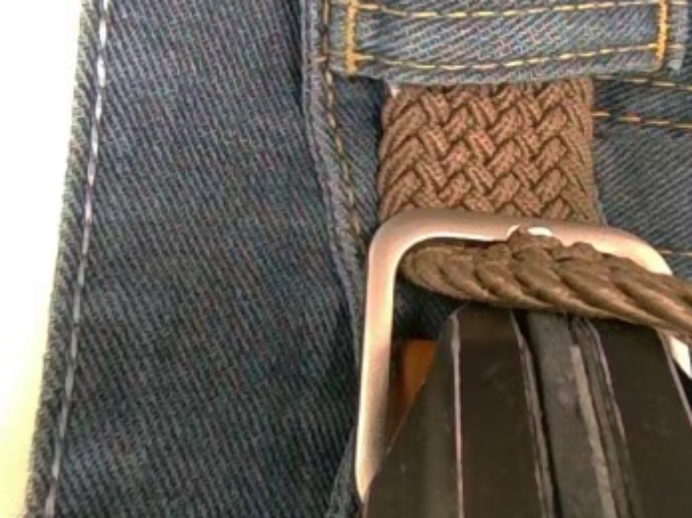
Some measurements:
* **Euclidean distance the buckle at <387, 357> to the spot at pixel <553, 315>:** 2 centimetres.
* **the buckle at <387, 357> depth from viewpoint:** 9 centimetres.
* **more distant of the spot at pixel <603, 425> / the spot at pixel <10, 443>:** The spot at pixel <10, 443>.
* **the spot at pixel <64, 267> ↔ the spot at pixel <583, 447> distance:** 7 centimetres.
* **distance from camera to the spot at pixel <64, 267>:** 10 centimetres.
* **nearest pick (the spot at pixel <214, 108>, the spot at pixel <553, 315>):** The spot at pixel <553, 315>.
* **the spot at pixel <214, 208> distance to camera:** 10 centimetres.
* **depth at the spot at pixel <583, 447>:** 6 centimetres.
